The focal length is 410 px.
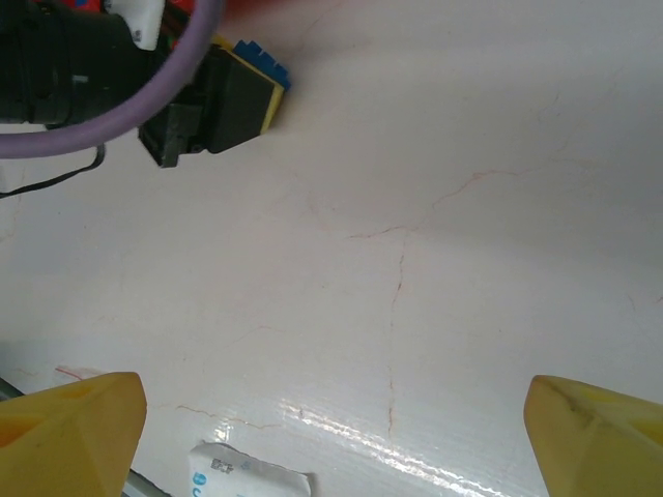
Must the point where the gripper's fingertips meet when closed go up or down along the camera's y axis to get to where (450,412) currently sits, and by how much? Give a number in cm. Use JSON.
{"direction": "down", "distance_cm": 5.5}

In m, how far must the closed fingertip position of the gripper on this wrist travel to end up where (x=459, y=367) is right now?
0.147

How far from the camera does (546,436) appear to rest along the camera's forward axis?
3.39 inches

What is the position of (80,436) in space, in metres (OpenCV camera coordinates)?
(-0.045, 0.034, 0.072)

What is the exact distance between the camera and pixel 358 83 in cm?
27.0

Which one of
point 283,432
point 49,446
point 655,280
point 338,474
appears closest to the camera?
point 49,446

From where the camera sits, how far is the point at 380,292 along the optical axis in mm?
246

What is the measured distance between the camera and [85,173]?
1.334 feet

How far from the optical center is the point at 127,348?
34.5 cm

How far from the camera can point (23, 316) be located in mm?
428

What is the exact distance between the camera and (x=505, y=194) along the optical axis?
220 millimetres

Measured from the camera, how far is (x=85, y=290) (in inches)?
15.07

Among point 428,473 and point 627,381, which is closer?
point 627,381

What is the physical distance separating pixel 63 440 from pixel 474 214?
208mm

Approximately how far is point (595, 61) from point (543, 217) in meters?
0.084

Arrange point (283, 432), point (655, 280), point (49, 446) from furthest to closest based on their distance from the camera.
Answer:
point (283, 432), point (655, 280), point (49, 446)

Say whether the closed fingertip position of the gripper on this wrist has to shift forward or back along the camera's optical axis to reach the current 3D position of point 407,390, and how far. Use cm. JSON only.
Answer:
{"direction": "forward", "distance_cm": 13.7}

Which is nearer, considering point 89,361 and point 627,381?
point 627,381

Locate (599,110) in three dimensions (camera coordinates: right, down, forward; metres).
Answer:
(0.136, -0.070, 0.204)

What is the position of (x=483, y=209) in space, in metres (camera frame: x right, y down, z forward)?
(0.085, -0.021, 0.224)

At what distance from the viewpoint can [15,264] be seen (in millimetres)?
449

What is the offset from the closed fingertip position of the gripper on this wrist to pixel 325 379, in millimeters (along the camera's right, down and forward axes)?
(-4, 49, 162)

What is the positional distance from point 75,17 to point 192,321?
20.8 centimetres

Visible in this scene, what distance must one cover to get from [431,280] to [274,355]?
0.119m

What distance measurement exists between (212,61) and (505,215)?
7.06 inches

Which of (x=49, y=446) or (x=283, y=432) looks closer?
(x=49, y=446)

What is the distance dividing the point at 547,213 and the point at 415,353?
103 mm
